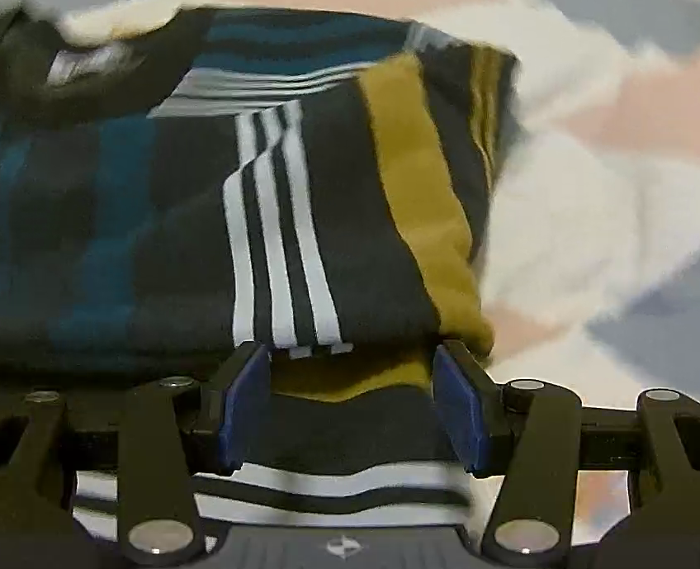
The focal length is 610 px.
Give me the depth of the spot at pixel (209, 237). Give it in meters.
0.247 m
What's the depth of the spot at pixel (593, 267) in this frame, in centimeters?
26.7 cm
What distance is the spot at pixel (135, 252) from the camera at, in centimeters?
25.0 cm
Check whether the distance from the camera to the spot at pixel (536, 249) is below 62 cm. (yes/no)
yes
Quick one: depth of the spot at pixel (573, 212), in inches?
11.3 in
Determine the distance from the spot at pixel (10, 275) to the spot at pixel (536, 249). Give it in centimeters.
24.1 cm
